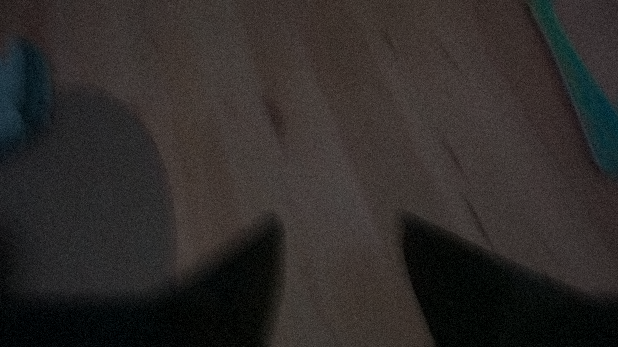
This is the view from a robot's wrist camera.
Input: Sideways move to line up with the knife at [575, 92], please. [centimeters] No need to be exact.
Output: 14 centimeters right
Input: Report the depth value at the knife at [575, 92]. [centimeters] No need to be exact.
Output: Around 17 centimeters
